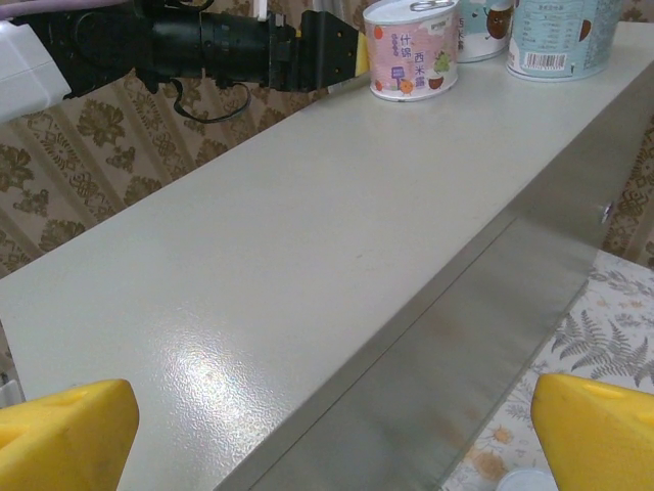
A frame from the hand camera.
Order the point at x=298, y=70 and the point at x=526, y=416 by distance to the camera: which is closest?
Answer: The closer one is the point at x=298, y=70.
Compare the point at x=76, y=114 with the point at x=460, y=441: which one is closer to the camera?
Answer: The closer one is the point at x=460, y=441.
Could you figure out which of the point at x=576, y=258 and the point at x=486, y=282 is farther away?
Answer: the point at x=576, y=258
